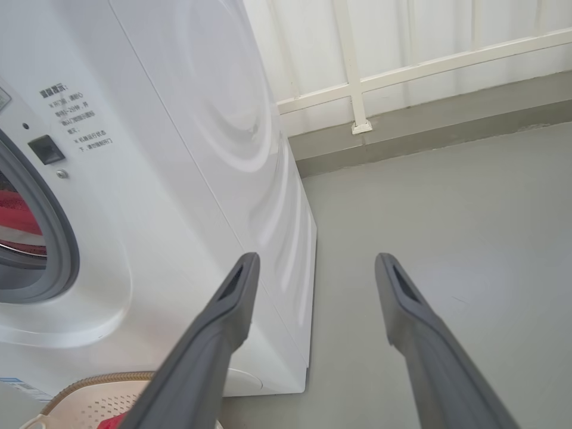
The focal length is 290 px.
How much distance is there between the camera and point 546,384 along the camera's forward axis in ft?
1.247

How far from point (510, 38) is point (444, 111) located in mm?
303

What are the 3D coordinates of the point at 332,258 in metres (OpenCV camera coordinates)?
(0.119, 0.114, 0.744)

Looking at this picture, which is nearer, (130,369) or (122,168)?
(122,168)

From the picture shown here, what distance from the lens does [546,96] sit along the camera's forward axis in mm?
939

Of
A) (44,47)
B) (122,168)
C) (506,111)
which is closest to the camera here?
(44,47)

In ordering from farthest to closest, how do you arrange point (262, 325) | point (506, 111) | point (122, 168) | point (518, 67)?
point (518, 67)
point (506, 111)
point (262, 325)
point (122, 168)

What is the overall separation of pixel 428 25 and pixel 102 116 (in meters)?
1.160

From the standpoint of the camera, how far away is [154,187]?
9.88 inches

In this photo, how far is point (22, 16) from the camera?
0.190 metres

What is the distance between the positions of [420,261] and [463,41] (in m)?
0.866

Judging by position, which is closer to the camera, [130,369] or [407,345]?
[407,345]

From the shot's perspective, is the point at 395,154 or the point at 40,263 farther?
the point at 395,154

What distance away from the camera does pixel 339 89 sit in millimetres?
1120

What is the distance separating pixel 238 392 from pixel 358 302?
0.293m

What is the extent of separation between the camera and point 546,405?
0.360 m

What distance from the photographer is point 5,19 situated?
0.631 ft

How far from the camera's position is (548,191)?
691mm

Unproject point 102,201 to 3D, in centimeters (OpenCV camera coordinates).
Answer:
(-16.0, -1.1, 26.6)

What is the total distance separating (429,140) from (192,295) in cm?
97.9

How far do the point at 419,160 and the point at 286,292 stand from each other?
0.770 m

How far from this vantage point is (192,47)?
33.8cm

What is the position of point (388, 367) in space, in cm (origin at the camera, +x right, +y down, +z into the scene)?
(17.7, 26.7, 48.0)
